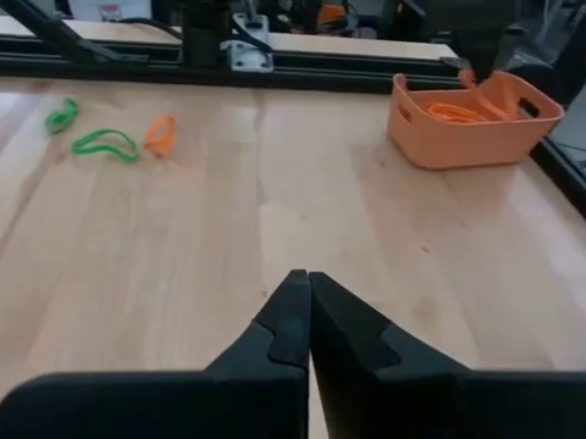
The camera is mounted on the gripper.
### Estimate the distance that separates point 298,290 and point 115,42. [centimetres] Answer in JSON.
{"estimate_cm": 51.2}

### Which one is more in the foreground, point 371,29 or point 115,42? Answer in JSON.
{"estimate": "point 115,42"}

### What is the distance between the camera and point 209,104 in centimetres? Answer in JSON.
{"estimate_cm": 44.7}

